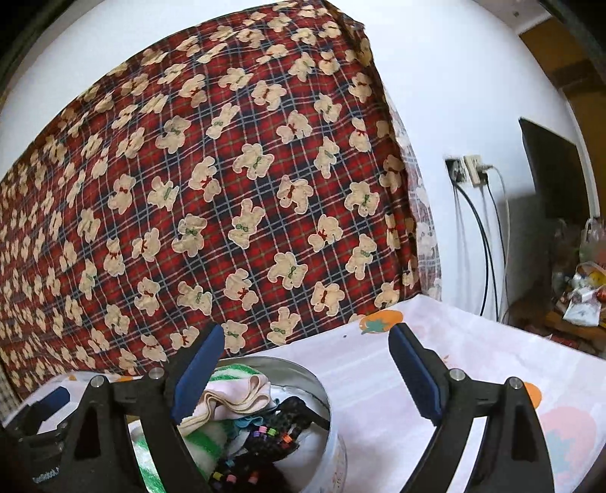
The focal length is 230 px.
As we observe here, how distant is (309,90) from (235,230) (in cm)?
32.7

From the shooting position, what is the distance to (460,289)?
525 millimetres

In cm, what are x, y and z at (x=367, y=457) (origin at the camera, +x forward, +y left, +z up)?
(15.7, -5.9, -18.6)

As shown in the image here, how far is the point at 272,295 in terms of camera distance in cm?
43.7

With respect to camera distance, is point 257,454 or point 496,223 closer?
point 257,454

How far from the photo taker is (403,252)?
0.46 metres

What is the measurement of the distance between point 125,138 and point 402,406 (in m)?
0.64

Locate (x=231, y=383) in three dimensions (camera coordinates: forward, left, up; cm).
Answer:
(17.7, 6.4, -10.7)

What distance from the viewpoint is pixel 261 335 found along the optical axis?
0.45 m

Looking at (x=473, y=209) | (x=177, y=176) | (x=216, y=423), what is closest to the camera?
(x=216, y=423)

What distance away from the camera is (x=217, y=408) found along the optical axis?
14.7 centimetres

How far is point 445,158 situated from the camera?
1.615 feet

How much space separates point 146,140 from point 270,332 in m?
0.46

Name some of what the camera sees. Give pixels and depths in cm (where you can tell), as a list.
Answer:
- dark screen [553,171]
- striped towel [205,444]: 12.5 cm
- tablecloth [474,364]: 21.6 cm
- tin [323,396]: 18.7 cm
- pink cloth [235,396]: 16.1 cm

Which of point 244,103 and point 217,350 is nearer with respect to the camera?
point 217,350

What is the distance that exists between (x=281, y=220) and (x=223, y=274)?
14.5 centimetres

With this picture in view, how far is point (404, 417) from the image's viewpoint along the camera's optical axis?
7.53 inches

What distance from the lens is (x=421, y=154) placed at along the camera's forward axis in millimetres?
483
